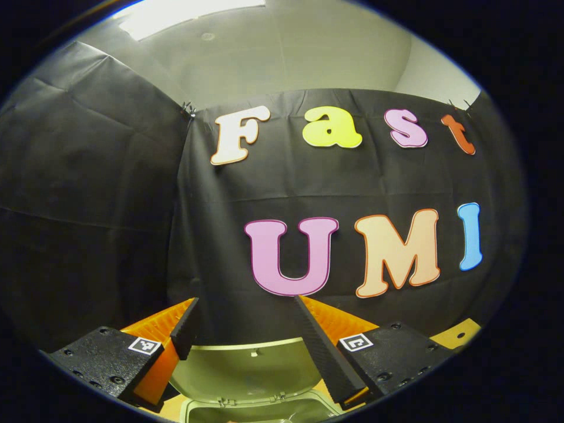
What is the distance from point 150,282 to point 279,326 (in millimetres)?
502

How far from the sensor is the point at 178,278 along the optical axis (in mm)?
620

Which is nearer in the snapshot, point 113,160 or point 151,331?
point 151,331

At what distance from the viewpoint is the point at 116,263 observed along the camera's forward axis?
359 millimetres

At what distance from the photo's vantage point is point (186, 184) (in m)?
0.705

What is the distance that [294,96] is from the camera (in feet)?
2.330

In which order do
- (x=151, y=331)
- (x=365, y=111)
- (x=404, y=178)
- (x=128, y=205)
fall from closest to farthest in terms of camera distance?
1. (x=151, y=331)
2. (x=128, y=205)
3. (x=404, y=178)
4. (x=365, y=111)

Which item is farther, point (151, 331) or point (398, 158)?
point (398, 158)

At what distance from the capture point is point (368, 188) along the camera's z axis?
580 millimetres

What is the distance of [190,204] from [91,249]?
0.448 m

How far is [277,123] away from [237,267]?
0.656 m

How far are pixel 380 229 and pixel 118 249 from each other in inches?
32.14

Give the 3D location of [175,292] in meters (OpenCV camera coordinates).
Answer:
(-0.422, 0.389, 0.606)

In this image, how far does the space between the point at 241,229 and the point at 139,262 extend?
385 mm

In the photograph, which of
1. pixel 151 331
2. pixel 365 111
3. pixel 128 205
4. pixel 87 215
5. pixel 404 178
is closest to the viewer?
pixel 151 331

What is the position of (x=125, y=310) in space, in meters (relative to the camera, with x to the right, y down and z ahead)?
(-0.476, 0.368, 0.347)

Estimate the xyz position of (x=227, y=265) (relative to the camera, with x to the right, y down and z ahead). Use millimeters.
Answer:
(-189, 220, 608)

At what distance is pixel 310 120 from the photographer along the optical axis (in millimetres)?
670

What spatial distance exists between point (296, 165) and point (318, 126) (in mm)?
223

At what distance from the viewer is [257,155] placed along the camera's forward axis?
674mm

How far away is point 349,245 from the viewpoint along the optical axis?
552 millimetres

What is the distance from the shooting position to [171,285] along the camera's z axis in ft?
2.001

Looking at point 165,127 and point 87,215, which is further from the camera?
point 165,127
